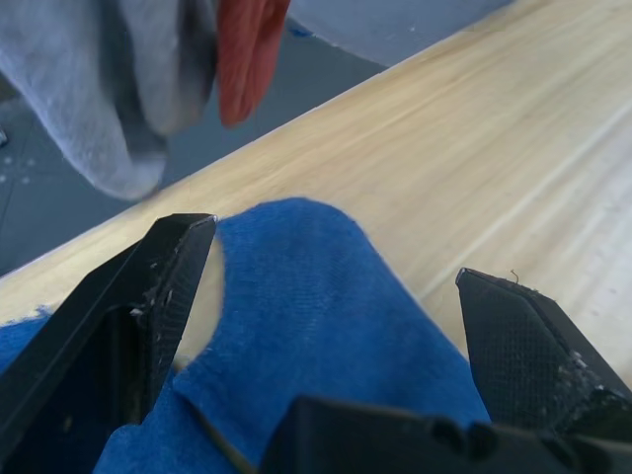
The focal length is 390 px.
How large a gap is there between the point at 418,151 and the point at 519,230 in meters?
0.068

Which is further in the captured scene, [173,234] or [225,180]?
[225,180]

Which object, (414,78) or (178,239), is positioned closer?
(178,239)

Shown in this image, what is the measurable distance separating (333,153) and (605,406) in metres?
0.177

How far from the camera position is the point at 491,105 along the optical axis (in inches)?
9.32

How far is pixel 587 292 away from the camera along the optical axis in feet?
0.603

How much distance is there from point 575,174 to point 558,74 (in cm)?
7.5

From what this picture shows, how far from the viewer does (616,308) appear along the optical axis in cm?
18.0

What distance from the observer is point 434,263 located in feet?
0.617

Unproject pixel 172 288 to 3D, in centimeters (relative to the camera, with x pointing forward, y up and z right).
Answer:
(7.2, -1.0, -2.6)

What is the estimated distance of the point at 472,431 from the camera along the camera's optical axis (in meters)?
0.055

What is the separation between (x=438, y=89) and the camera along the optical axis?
0.795 ft

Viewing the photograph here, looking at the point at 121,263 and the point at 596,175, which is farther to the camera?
the point at 596,175

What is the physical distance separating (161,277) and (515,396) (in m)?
0.072

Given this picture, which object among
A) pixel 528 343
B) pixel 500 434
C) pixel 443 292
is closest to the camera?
pixel 500 434

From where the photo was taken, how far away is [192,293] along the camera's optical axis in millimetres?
87

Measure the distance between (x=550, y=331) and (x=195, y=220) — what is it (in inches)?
2.98

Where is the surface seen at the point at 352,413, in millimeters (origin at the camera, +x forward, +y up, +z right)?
(55, -25, 5)

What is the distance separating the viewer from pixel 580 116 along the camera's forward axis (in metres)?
0.233

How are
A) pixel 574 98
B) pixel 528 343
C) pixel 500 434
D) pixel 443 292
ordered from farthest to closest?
pixel 574 98 → pixel 443 292 → pixel 528 343 → pixel 500 434

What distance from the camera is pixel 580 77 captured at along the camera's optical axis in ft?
0.802

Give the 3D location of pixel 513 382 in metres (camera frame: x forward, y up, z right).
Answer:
(0.079, -0.030, 0.040)

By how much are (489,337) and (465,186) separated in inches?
5.39
